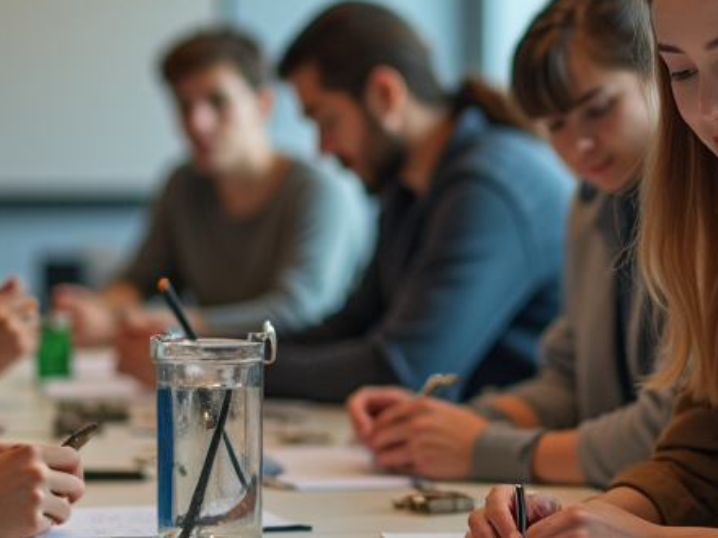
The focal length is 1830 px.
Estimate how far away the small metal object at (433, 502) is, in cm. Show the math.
Opposite edges: (391, 501), (474, 501)
True span ≈ 9.7 cm
Span in pixels = 474 − 391 = 83 px
Depth = focal length × true span ÷ span in pixels = 1830 × 9.7 ÷ 83 = 213.9 cm
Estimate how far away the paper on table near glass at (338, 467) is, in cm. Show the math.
Opposite edges: (266, 481), (409, 478)
True span ≈ 19.0 cm
Span in pixels = √((409 − 266)² + (481 − 478)²) = 143 px
Depth = focal length × true span ÷ span in pixels = 1830 × 19.0 ÷ 143 = 243.1 cm
